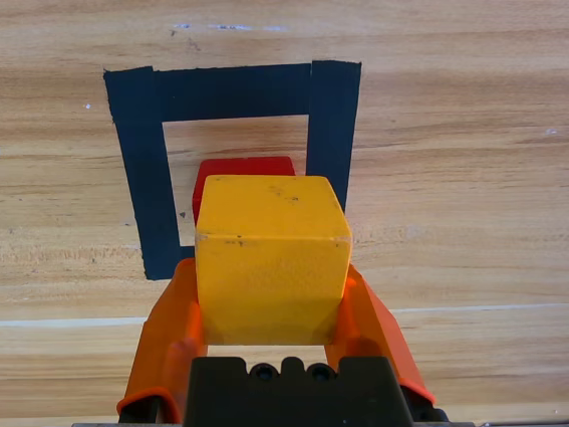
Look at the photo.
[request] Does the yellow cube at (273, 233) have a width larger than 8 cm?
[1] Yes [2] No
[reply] [2] No
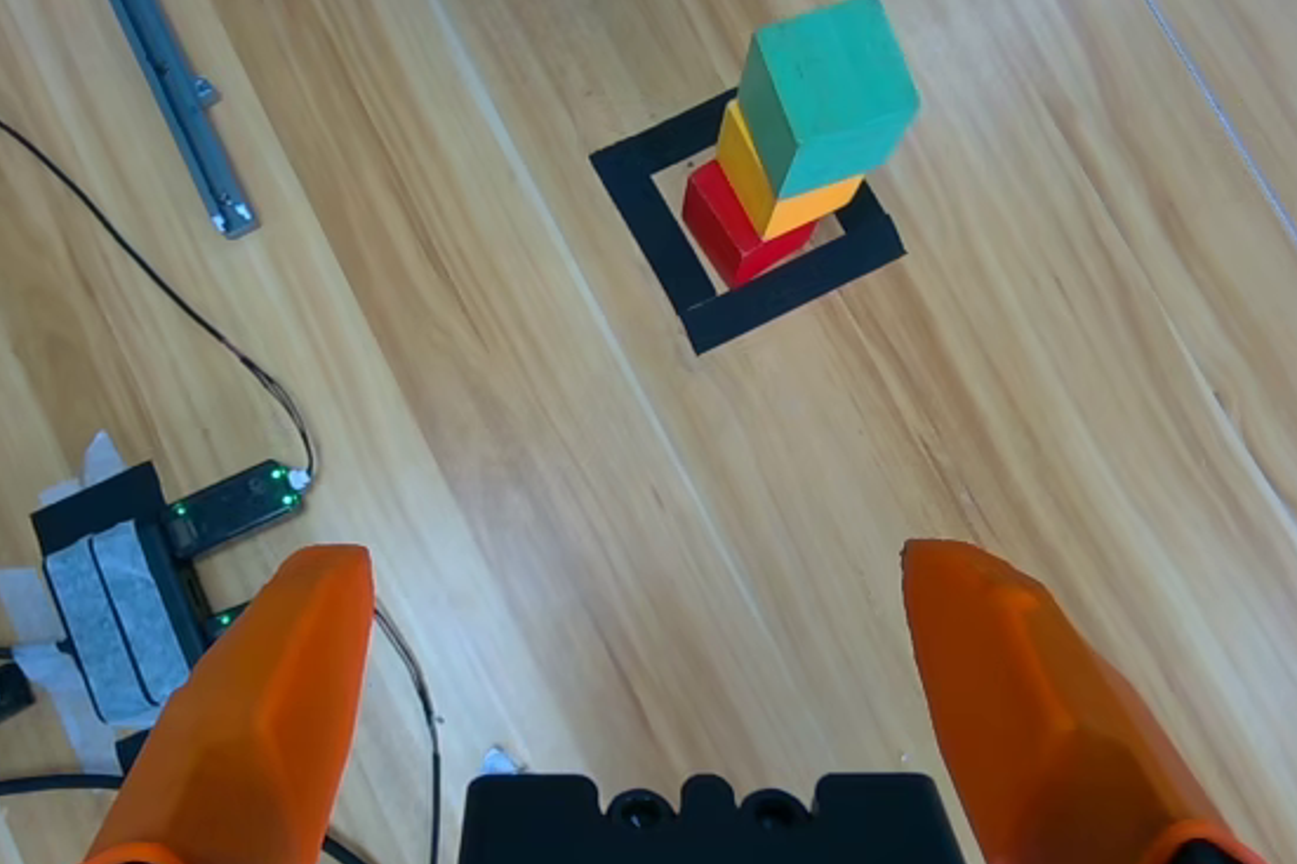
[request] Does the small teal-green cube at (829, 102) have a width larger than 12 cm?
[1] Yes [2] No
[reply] [2] No
